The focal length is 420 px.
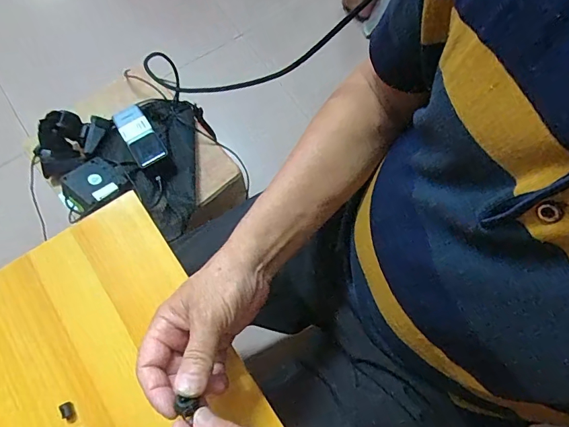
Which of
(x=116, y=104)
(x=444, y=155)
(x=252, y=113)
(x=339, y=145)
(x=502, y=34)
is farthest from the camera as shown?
(x=252, y=113)

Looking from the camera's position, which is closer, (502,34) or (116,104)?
(502,34)

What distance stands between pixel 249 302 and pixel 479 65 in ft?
0.78

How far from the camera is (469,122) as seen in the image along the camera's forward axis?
0.840 feet

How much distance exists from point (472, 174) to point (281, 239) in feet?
0.56

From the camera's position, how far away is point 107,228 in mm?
442

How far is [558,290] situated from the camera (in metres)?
0.23

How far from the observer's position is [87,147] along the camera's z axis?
2.564 ft

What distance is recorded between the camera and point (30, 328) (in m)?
0.41

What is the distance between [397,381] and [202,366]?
9.26 inches

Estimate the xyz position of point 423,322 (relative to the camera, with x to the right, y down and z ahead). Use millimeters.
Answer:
(119, 93, 357)

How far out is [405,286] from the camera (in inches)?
14.11

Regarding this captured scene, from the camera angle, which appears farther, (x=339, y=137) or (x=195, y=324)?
(x=339, y=137)

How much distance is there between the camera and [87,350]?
0.42 meters

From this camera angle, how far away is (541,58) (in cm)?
20.7

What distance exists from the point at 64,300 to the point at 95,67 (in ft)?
4.87

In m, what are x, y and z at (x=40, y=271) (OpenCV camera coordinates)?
(-0.248, 0.059, 0.423)

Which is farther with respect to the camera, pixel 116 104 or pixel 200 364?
pixel 116 104

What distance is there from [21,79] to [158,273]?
1.48 m

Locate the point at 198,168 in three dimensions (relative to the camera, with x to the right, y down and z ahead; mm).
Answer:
(-159, -84, 773)

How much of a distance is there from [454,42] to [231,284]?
23.3 centimetres

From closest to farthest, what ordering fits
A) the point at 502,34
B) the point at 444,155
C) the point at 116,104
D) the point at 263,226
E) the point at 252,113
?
the point at 502,34
the point at 444,155
the point at 263,226
the point at 116,104
the point at 252,113

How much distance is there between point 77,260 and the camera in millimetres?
434
